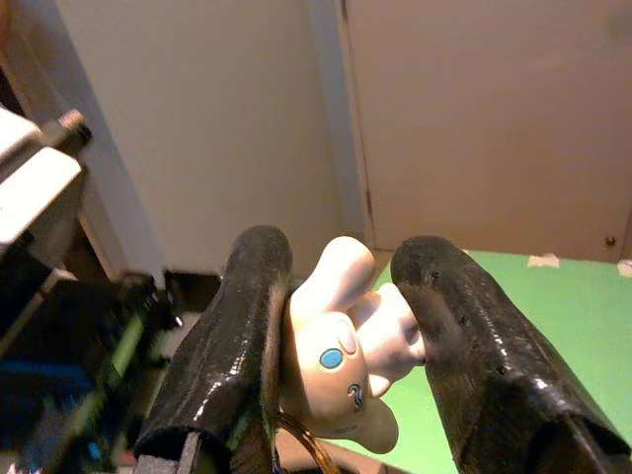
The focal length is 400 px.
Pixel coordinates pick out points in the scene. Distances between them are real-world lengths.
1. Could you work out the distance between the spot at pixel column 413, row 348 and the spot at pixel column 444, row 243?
2.6 centimeters
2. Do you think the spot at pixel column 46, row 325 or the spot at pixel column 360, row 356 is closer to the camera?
the spot at pixel column 360, row 356
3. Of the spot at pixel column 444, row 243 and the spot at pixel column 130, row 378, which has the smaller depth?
the spot at pixel column 444, row 243
